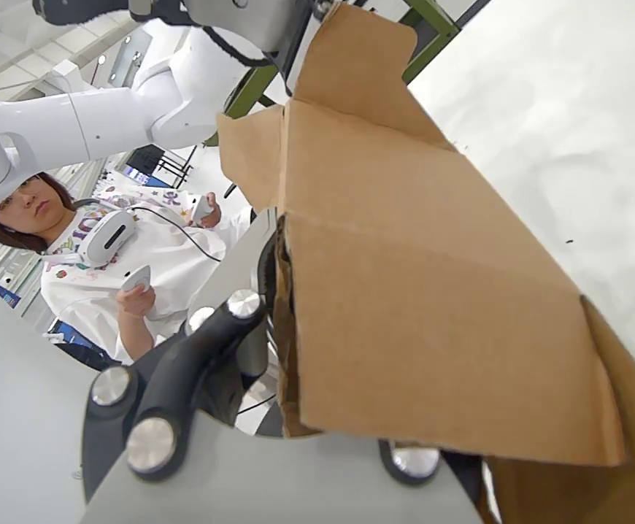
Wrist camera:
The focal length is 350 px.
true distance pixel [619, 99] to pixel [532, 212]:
10.8 cm
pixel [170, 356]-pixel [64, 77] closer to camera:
Pixel [170, 356]
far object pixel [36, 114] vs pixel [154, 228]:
Pixel [154, 228]
